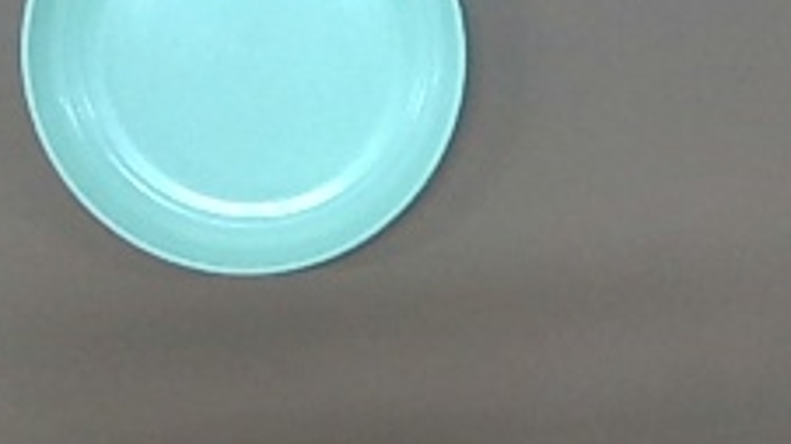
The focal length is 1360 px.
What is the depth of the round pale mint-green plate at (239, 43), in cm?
60.4
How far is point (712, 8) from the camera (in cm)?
63.0
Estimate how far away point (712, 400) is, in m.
0.66
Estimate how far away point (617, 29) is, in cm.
63.1
